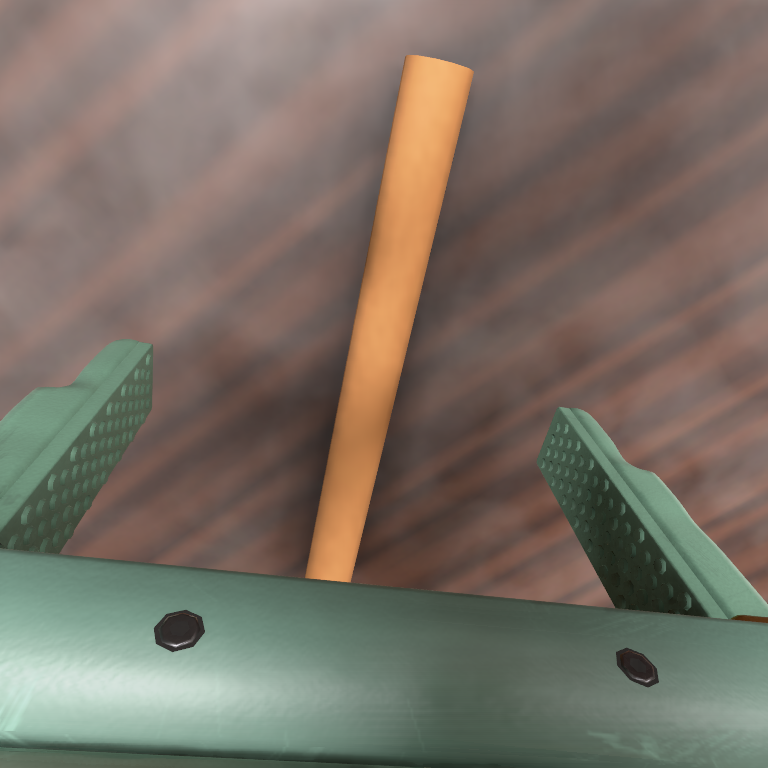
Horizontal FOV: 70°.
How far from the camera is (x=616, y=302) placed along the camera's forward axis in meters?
0.199

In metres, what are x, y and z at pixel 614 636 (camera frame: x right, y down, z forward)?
(0.028, 0.030, 0.065)

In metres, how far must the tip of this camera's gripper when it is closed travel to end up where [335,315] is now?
0.054

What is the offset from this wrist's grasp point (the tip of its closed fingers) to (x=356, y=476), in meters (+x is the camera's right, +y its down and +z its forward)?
(-0.004, 0.028, 0.050)

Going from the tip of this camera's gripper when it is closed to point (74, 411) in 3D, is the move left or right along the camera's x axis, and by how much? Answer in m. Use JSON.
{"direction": "left", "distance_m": 0.053}

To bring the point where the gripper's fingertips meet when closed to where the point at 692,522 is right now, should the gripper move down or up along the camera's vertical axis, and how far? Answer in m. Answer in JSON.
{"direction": "down", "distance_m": 0.023}

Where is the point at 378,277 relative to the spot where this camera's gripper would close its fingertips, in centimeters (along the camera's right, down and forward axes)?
(0.5, -4.0, 1.9)

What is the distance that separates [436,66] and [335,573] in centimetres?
18.3

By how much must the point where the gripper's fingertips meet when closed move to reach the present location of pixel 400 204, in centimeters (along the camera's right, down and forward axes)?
(1.2, -6.0, 0.9)

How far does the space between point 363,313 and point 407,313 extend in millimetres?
14

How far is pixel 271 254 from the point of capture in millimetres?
184

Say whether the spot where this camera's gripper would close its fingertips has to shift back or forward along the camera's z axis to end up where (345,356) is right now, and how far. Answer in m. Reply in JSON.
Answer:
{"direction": "forward", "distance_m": 0.050}

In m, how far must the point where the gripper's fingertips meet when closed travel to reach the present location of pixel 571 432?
0.058

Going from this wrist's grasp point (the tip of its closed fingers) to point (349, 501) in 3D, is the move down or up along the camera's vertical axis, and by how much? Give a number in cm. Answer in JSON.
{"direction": "down", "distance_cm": 3.8}

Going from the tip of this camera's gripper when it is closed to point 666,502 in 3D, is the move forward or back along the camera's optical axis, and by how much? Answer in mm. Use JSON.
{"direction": "back", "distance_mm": 33}

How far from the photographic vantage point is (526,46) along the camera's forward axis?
0.531ft

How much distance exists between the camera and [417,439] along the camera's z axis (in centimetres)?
22.0

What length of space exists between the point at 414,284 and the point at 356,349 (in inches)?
1.16

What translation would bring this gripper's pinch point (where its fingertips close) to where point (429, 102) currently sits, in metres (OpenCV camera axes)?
(0.019, -0.084, -0.003)

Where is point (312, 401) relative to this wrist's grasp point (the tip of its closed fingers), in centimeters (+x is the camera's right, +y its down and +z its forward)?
(-2.1, 0.0, 5.7)
